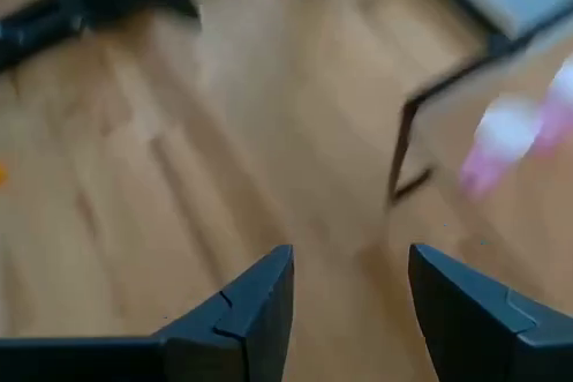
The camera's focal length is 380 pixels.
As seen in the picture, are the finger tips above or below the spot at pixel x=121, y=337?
above

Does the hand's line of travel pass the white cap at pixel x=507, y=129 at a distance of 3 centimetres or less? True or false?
false

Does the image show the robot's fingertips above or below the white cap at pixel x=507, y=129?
below

